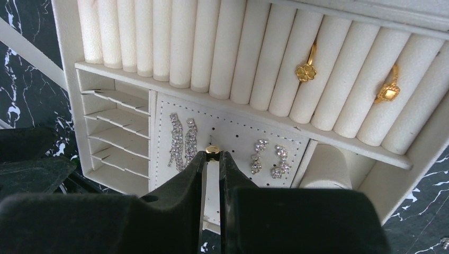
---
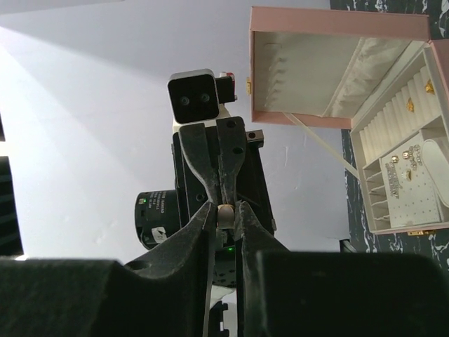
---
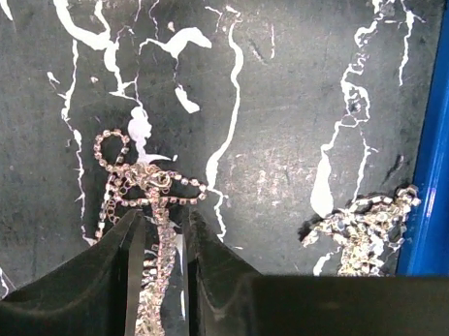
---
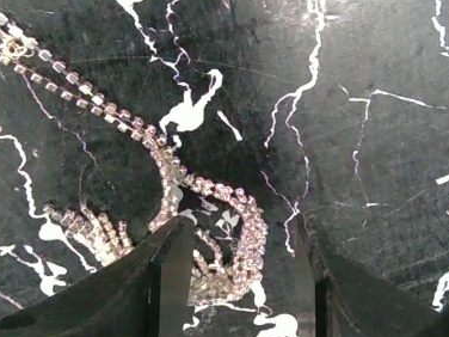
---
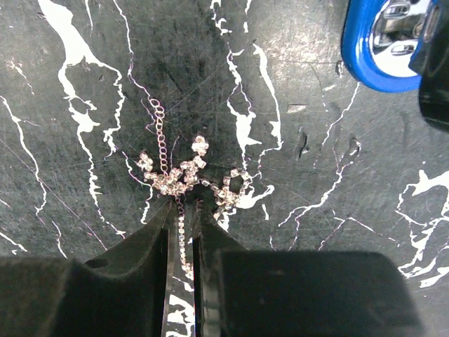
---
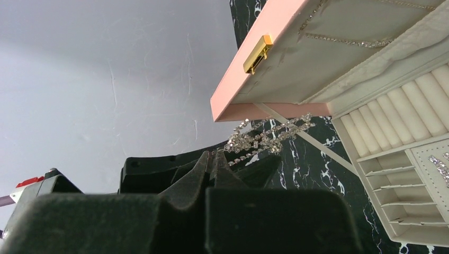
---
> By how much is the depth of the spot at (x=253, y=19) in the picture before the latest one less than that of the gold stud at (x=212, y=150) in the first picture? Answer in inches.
1.8 inches
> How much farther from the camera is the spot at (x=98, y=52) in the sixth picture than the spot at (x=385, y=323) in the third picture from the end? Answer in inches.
18.0 inches
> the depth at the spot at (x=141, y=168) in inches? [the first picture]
~7.7 inches
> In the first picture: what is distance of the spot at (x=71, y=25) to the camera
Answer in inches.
~5.8 inches
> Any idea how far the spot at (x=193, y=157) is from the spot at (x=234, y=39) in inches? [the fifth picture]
~2.0 inches
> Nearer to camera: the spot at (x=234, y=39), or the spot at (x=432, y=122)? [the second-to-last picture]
the spot at (x=432, y=122)
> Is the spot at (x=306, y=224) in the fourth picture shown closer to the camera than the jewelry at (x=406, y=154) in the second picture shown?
yes
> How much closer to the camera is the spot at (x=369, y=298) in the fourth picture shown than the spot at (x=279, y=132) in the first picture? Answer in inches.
2.2 inches
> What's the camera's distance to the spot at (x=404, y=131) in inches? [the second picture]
~14.0 inches
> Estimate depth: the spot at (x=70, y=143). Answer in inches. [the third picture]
~5.9 inches
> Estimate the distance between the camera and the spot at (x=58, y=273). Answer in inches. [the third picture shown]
~3.4 inches
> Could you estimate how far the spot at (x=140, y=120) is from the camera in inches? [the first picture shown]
~7.2 inches
